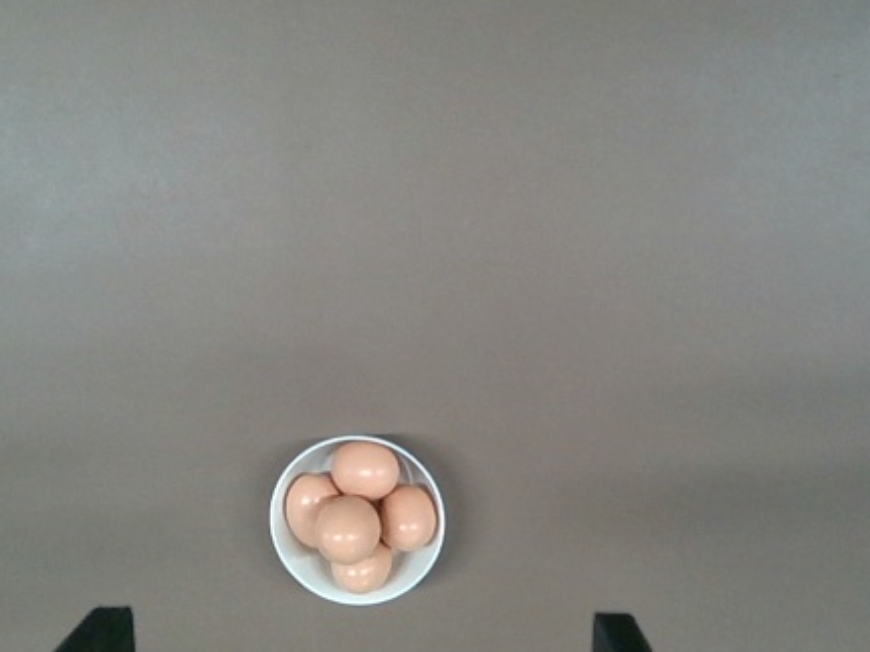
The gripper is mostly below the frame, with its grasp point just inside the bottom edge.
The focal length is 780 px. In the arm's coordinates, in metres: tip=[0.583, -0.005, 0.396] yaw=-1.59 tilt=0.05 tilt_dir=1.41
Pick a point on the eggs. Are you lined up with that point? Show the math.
Eggs: at (356, 515)
Going straight down, the gripper lands at: (429, 368)
Offset right in the picture: about -0.045 m
Offset up in the picture: about -0.086 m
Picture right, in the arm's axes = (cos(yaw), sin(yaw)) = (cos(-1.59), sin(-1.59)) = (-0.019, -1.000)
Picture up, in the arm's axes = (-sin(yaw), cos(yaw)) = (1.000, -0.019)
Move = offset right * picture right + offset up * picture up = -0.045 * (-0.019, -1.000) + (-0.086) * (1.000, -0.019) = (-0.085, 0.047) m
Target = tip + move = (0.583, -0.005) + (-0.085, 0.047) = (0.498, 0.042) m
Distance to move = sqrt((-0.085)^2 + 0.047^2) = 0.097 m
Lined up (within 0.02 m)? 0.097 >= 0.02, so no
